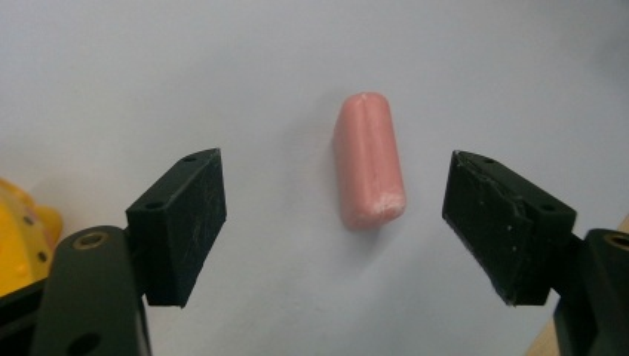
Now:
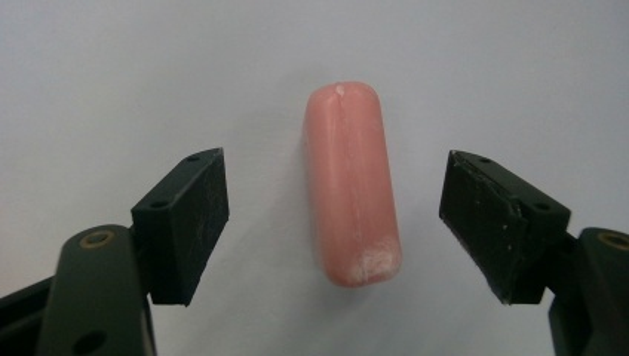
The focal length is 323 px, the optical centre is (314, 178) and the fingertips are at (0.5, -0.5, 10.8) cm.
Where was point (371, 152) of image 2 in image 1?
[384, 150]
